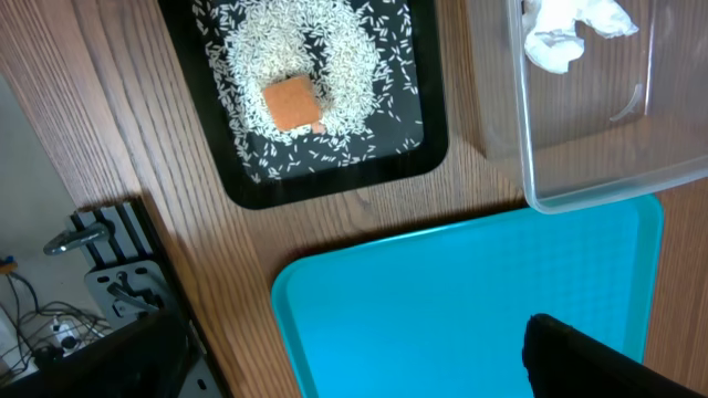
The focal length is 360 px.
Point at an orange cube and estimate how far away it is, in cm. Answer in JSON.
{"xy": [293, 102], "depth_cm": 28.1}
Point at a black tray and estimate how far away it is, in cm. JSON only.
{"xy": [333, 188], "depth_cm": 32.3}
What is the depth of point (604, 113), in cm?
33.8
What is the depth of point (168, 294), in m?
0.336
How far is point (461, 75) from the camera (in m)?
0.313
